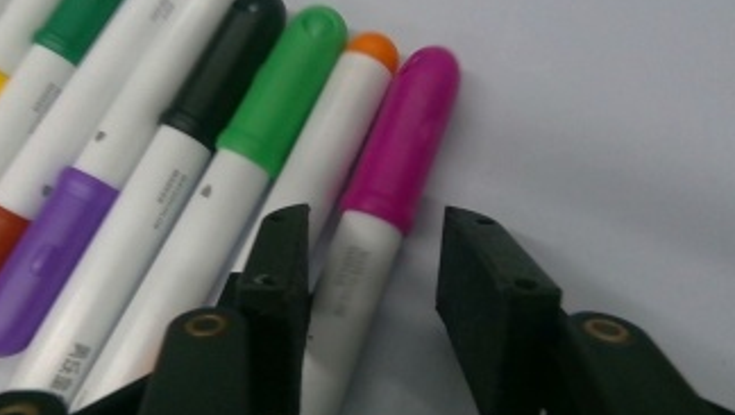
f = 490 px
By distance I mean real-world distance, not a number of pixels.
1. How far would I have to move to get from the spot at pixel (588, 121) to the spot at pixel (155, 64) in a straight line? Tell me briefly.
Looks like 11.2 cm.
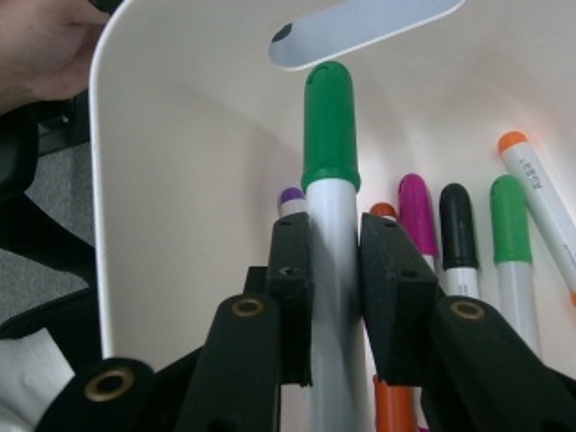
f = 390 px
2. How far would I have to move to get from the spot at pixel (499, 292) to the spot at pixel (470, 274) in a straight line? Tell me briefly.
Looks like 1.6 cm.
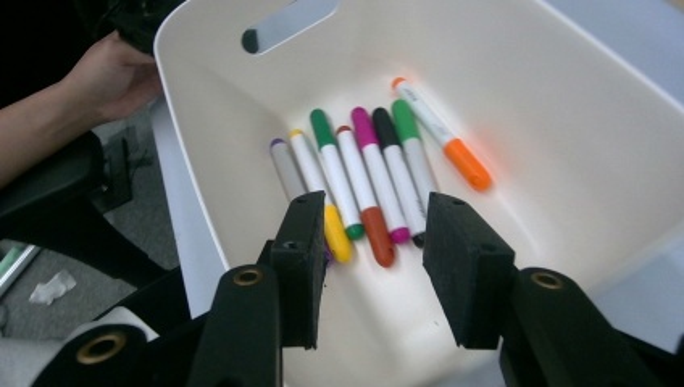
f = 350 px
3. How far would I have to move to get from the spot at pixel (104, 228) to the spot at pixel (452, 78) in a straight line? Tell me briefly.
Looks like 45.9 cm.
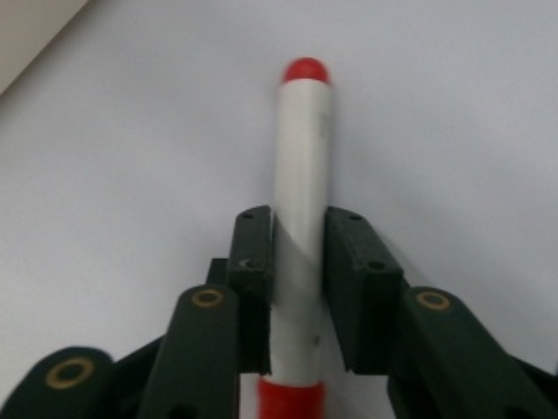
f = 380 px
4. How far would I have to move to get from the spot at pixel (408, 161) to the spot at pixel (428, 266) in a straight line? Tell me briefly.
Looks like 3.2 cm.
